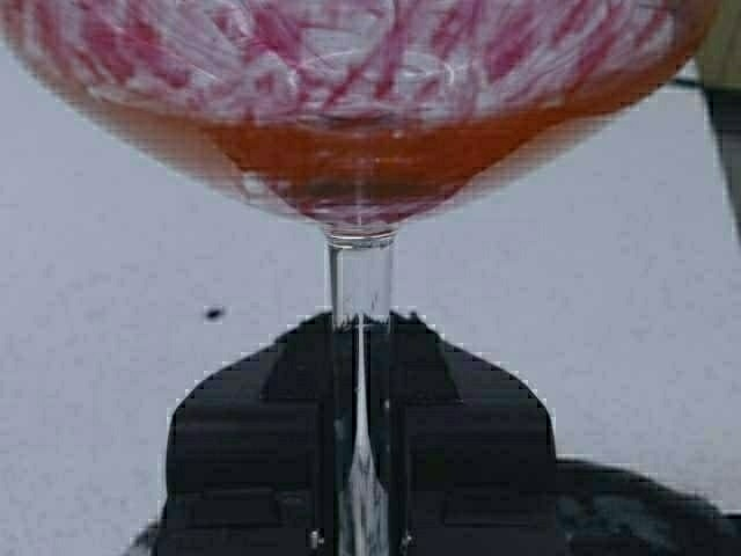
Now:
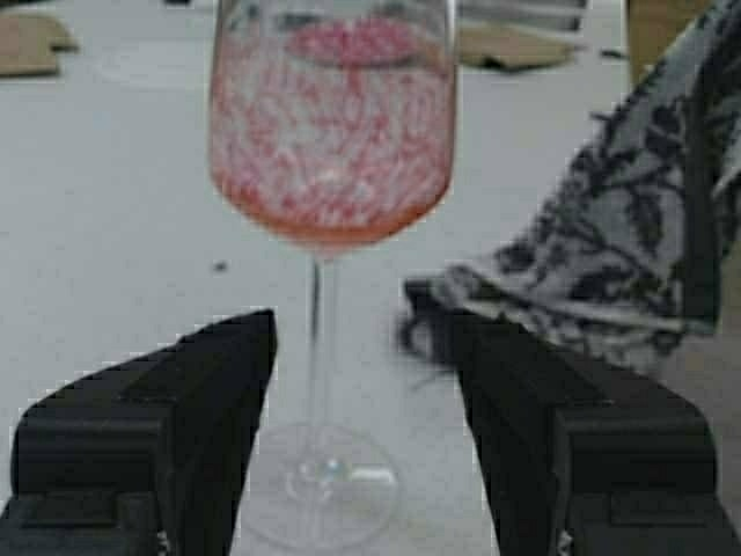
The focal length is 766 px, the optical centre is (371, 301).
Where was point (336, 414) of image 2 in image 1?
out of view
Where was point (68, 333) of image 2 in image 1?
out of view
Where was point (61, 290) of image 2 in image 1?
out of view
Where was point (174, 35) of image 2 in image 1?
out of view
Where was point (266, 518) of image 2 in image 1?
out of view
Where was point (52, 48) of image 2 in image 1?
out of view
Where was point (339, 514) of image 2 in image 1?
out of view
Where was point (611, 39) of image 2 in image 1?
out of view
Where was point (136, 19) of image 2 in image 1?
out of view
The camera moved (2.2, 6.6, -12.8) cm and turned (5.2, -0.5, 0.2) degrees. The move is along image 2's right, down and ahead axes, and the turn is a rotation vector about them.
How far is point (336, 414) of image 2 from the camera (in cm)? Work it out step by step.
In image 1: out of view, so can't triangulate
Depth: about 34.7 cm
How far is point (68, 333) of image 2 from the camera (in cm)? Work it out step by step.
In image 1: out of view, so can't triangulate
Depth: about 39.5 cm
